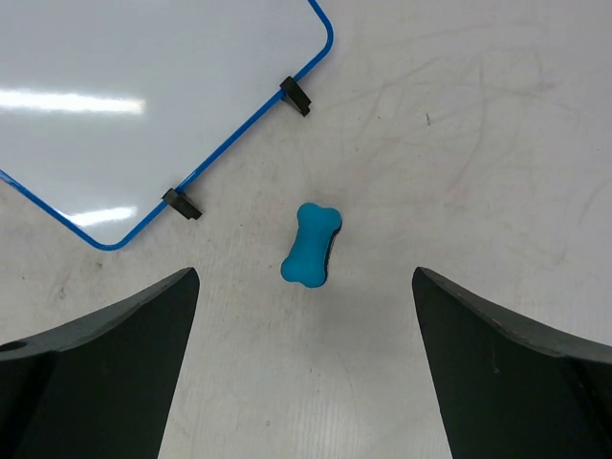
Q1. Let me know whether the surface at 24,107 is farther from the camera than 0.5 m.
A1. no

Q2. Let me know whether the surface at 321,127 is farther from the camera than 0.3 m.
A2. yes

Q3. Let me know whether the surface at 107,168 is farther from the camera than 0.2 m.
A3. yes

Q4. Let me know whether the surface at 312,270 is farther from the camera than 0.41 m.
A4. no

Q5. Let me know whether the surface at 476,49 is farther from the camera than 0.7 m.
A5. no

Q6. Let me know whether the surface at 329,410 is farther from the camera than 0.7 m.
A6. no

